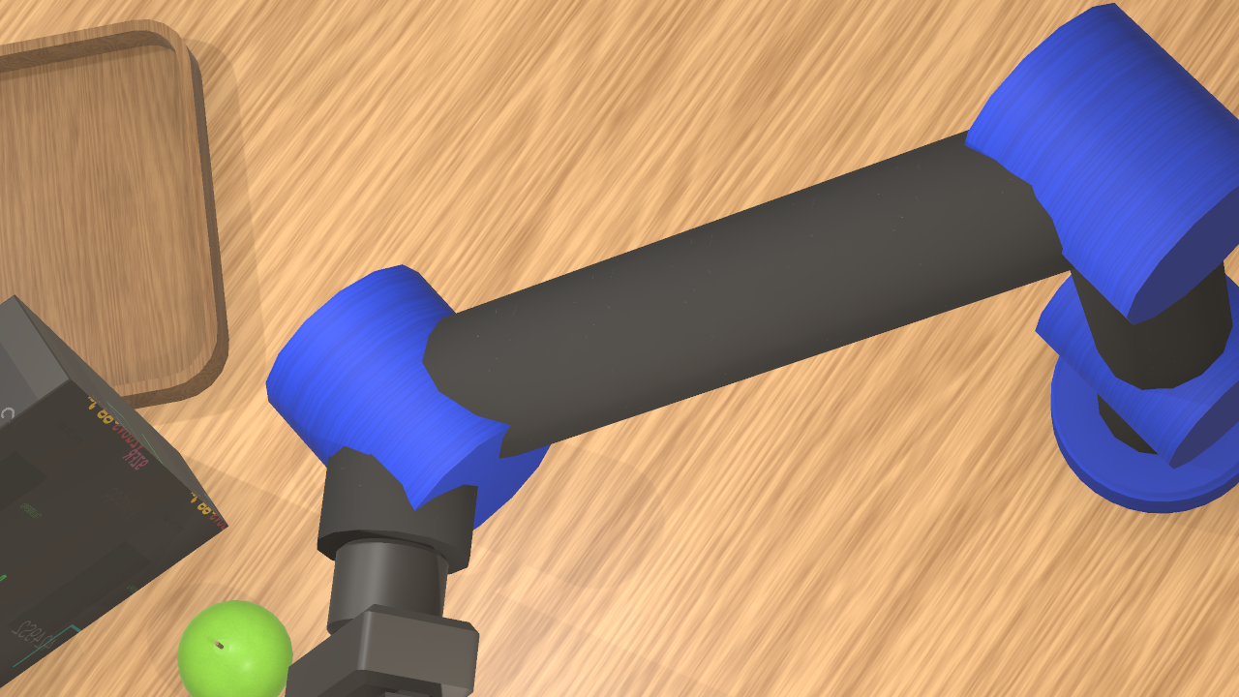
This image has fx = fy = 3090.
If I'm looking through this camera, how far away is the surface at x=381, y=458? I need it in centimeters. No need to be exact. Leave out the unit.
Answer: 140
Depth of the surface at x=601, y=166 minus depth of the surface at x=1007, y=146? I need it in centimeters. No need to be exact. Leave out the unit.
Answer: 56
Could you estimate how far the surface at x=777, y=398 is from the camera? I need it in centimeters. No need to be exact. Leave out the unit.
Answer: 180
